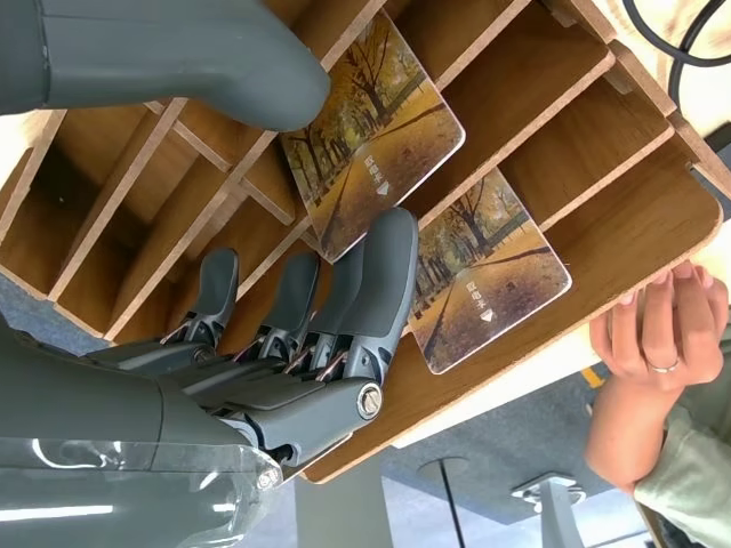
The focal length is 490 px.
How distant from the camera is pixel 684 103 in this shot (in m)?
0.219

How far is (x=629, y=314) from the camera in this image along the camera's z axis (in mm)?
289

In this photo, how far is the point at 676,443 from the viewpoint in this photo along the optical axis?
1.375 ft

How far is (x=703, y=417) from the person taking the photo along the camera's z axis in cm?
48.7

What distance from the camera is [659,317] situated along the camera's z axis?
280 mm
